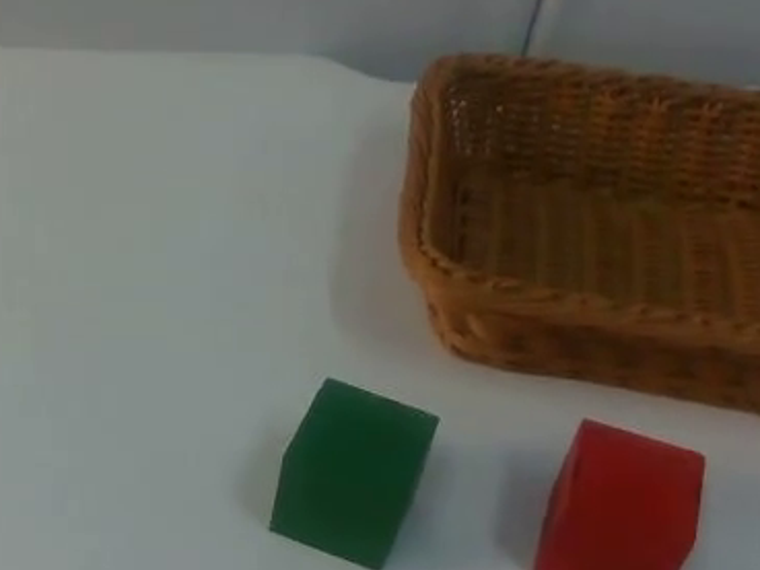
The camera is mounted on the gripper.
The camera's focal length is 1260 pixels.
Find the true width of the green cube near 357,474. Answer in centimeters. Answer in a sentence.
The true width of the green cube near 357,474 is 5.1 centimeters.
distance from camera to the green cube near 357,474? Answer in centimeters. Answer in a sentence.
Relative to the camera, the green cube near 357,474 sits at a depth of 48.3 centimeters.
